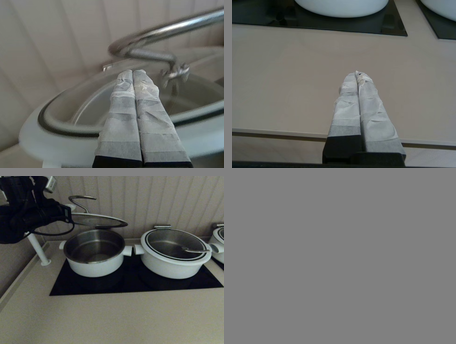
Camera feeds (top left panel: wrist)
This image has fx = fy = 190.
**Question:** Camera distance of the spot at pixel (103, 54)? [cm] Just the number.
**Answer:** 41.5

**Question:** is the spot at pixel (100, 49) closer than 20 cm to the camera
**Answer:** no

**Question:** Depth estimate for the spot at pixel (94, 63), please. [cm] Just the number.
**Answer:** 42.0

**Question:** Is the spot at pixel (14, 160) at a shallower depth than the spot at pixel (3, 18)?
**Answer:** no

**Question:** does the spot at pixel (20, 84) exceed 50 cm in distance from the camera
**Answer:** no

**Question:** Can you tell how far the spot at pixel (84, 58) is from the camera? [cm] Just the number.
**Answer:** 40.2

